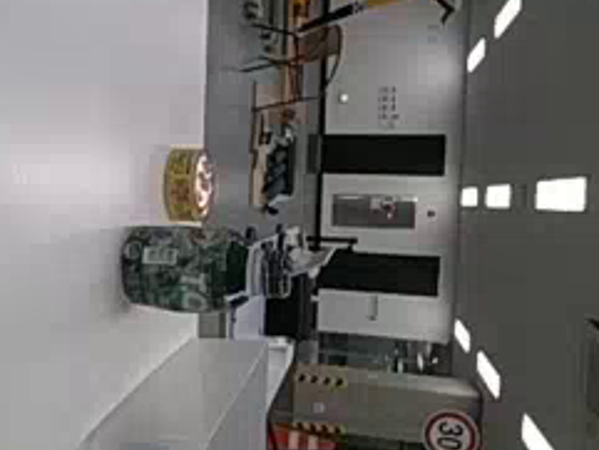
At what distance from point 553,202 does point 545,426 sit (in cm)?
196.8

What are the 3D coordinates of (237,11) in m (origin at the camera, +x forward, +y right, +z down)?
(4.029, -0.477, -1.622)

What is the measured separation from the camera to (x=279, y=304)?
161.1 centimetres

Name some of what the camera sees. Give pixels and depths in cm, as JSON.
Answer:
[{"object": "bin", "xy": [172, 436], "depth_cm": 37.1}]

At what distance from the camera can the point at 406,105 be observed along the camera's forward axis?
26.160ft

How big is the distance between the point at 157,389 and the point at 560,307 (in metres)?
5.034

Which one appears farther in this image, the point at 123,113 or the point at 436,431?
the point at 436,431

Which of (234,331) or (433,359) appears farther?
(433,359)

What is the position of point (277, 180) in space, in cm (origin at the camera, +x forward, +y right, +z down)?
(553.5, -24.7, -46.0)

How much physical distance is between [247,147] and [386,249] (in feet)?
14.737

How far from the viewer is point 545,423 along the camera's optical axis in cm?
505.9

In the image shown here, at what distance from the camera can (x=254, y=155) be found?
4792mm

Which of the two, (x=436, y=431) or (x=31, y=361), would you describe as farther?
(x=436, y=431)

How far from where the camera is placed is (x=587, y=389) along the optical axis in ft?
14.122

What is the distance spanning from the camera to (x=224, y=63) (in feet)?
12.323

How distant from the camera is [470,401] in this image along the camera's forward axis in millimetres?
7448

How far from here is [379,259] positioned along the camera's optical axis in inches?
339.52

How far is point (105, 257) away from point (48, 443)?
0.439ft
